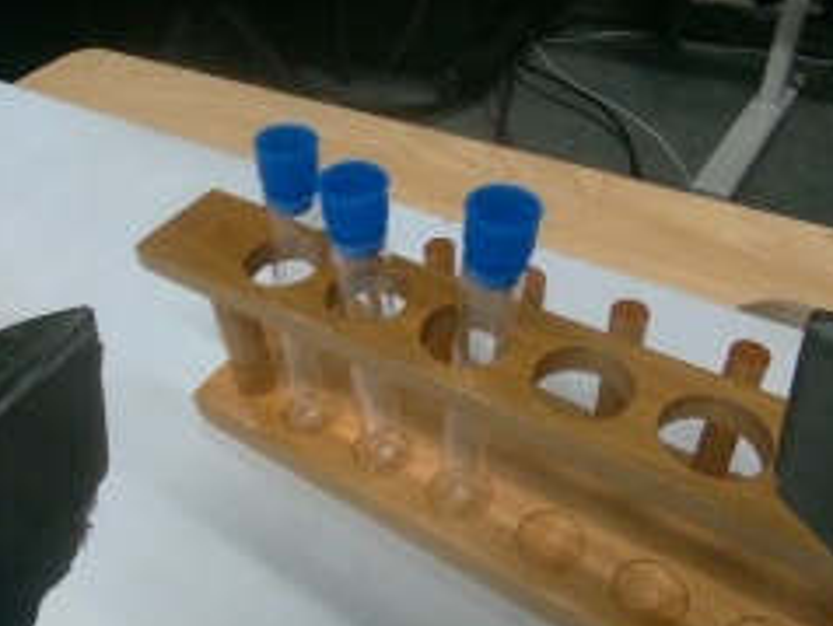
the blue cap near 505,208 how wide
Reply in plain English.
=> For the blue cap near 505,208, the width is 1.3cm.
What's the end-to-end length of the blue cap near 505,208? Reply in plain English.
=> At full length, the blue cap near 505,208 measures close to 2.2cm.
